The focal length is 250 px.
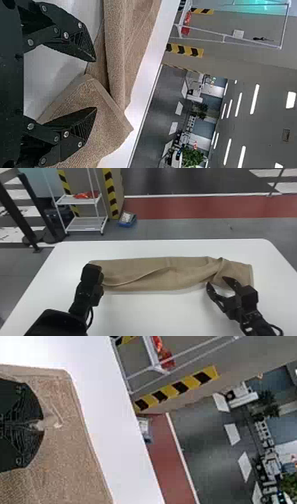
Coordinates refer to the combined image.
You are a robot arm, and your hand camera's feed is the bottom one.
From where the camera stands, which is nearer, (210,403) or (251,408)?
(210,403)

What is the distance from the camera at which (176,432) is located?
3.239 metres

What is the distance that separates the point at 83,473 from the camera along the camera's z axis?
11.96 inches

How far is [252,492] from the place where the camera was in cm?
645.8

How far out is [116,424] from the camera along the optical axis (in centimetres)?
41.5

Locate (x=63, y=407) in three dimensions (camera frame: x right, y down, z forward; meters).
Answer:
(-0.111, -0.016, 0.315)

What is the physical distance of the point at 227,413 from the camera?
24.958ft

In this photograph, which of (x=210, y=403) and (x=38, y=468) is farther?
(x=210, y=403)

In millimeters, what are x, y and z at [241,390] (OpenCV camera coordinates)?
(3110, -996, 8662)

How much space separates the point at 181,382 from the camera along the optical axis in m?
2.027

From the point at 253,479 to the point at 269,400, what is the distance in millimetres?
6667

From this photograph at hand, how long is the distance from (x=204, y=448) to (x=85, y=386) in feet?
12.526

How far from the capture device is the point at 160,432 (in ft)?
8.993

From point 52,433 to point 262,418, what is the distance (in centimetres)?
1390.7

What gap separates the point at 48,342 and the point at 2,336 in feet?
0.238

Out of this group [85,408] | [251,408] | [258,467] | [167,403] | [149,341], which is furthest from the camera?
[251,408]

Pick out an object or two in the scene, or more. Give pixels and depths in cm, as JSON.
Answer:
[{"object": "towel", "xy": [72, 478], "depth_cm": 28.4}]

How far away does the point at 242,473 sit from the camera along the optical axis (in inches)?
240.43
